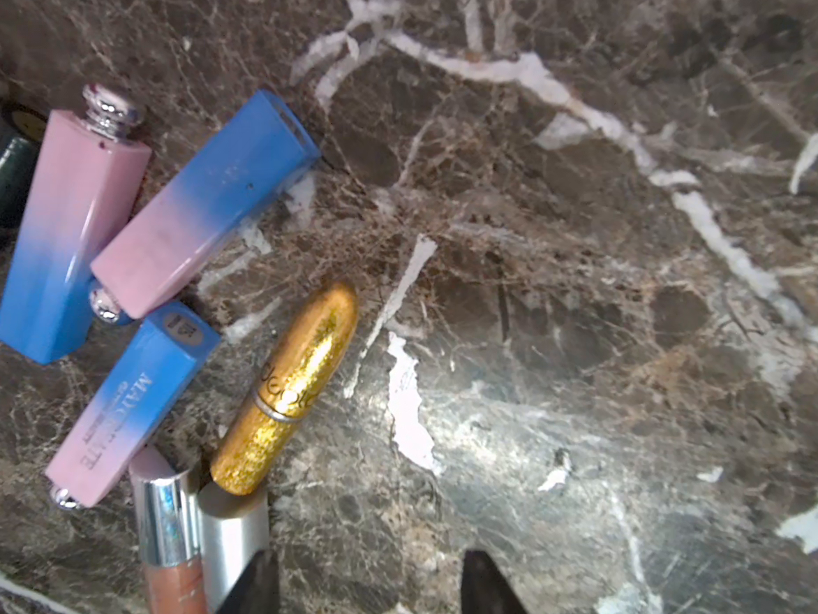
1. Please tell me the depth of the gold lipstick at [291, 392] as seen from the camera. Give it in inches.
5.4 in.
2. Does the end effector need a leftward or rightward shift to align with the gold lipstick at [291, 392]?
Left.
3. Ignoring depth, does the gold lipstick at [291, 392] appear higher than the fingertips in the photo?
Yes.
